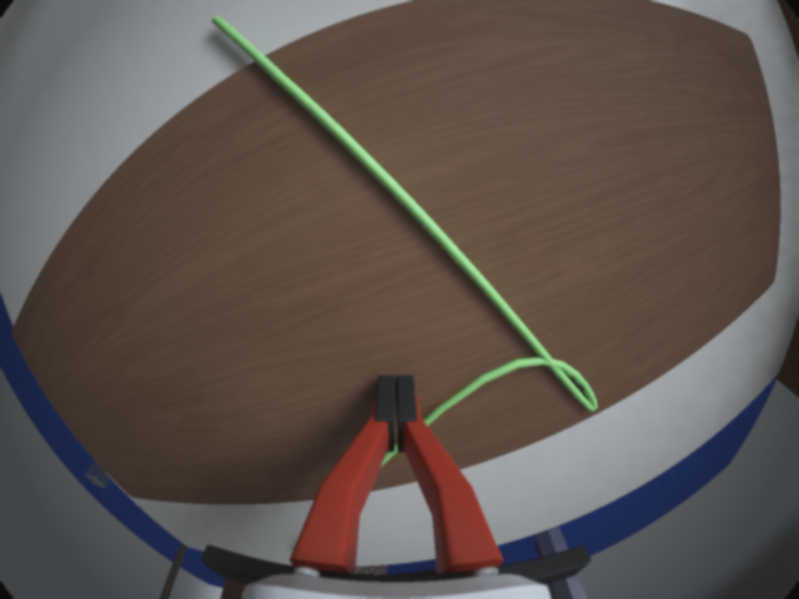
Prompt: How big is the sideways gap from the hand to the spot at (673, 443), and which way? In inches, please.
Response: The TCP must translate sideways to align with the spot at (673, 443), by 10.1 in to the right.

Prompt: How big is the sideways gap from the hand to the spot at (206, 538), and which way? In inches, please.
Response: The TCP must translate sideways to align with the spot at (206, 538), by 8.2 in to the left.

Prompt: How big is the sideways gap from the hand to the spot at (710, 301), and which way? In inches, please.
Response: The TCP must translate sideways to align with the spot at (710, 301), by 7.8 in to the right.

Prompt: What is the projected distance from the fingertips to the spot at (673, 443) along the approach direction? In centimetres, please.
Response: Looking down the gripper's axis, the fingertips are behind the spot at (673, 443) by 1.4 cm.

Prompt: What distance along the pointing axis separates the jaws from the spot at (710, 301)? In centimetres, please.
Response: The spot at (710, 301) lies ahead of the gripper tips, along the gripper axis, by 0.6 cm.

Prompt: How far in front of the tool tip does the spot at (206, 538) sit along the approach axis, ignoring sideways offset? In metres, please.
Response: In the pointing direction, the distance still to close between the jaws and the spot at (206, 538) is 0.006 m.

